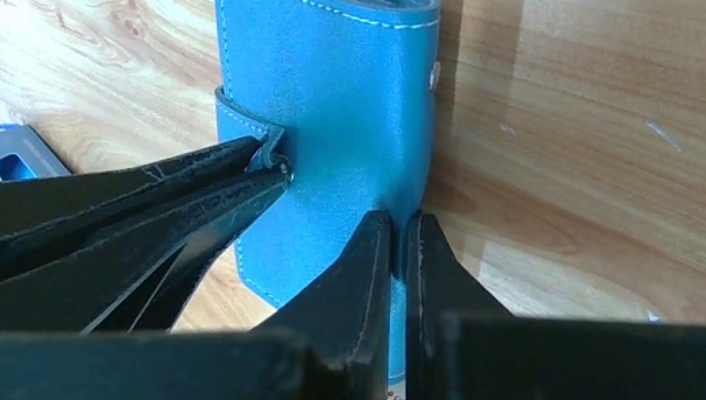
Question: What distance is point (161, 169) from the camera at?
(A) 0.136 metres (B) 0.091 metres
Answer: A

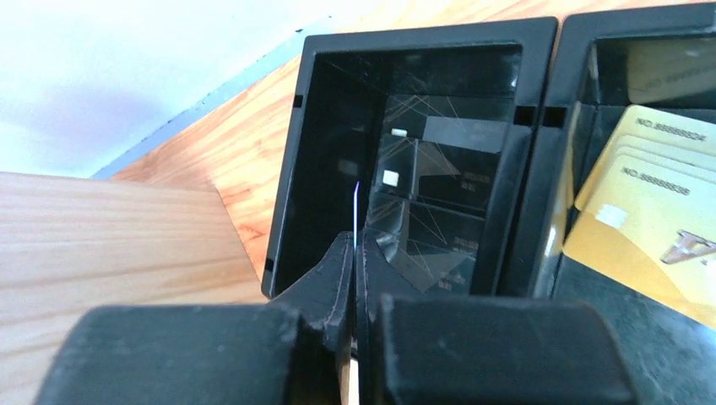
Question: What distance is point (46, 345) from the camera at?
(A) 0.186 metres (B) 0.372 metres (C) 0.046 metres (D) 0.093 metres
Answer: A

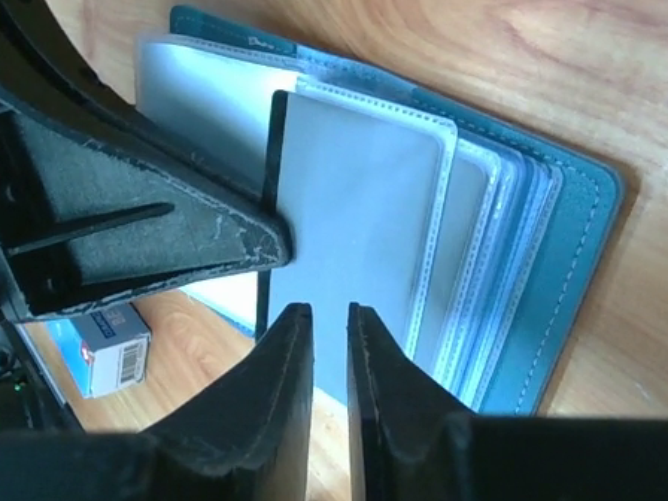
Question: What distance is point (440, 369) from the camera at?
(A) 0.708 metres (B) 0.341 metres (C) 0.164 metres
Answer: C

